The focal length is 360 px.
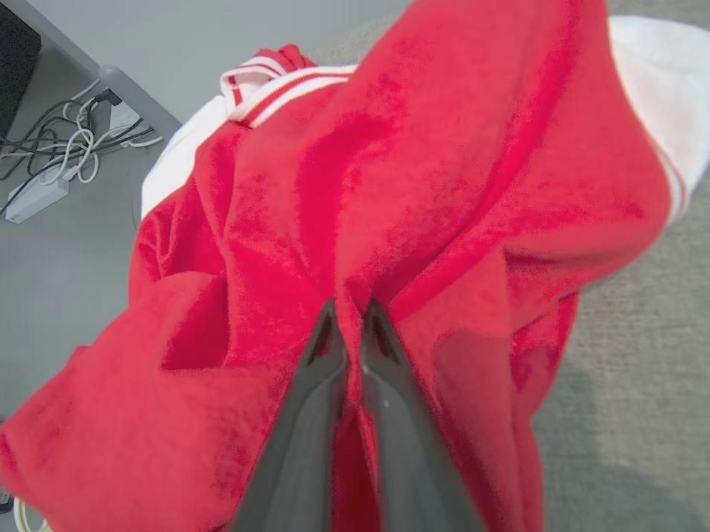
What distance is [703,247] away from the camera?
10.2cm

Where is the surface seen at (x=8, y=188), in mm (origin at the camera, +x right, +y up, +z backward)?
(-968, 217, -996)

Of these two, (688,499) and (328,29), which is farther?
(328,29)

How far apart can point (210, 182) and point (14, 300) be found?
3.345 feet

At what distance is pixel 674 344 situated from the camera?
0.10 metres

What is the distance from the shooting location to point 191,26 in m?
0.46

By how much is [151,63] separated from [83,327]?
525 mm

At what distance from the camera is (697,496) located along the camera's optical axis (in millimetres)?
84

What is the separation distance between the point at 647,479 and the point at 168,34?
0.62 meters

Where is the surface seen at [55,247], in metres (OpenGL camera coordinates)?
(-0.701, 0.044, -0.851)

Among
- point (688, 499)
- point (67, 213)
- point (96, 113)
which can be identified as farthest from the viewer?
point (96, 113)

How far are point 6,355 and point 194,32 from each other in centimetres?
79.7

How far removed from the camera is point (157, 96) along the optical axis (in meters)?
0.58

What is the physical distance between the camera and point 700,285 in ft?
0.33

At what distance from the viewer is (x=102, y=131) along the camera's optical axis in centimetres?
94.5

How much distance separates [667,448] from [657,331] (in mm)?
30

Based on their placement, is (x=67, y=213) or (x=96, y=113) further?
(x=96, y=113)

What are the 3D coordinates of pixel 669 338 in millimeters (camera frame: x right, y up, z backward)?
(86, -20, -97)

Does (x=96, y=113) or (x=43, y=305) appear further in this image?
(x=96, y=113)

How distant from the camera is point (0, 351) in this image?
787 millimetres

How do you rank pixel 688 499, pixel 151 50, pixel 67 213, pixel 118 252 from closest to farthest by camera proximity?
pixel 688 499 → pixel 151 50 → pixel 118 252 → pixel 67 213

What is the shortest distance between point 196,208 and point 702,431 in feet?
0.57

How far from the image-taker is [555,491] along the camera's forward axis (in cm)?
9.5
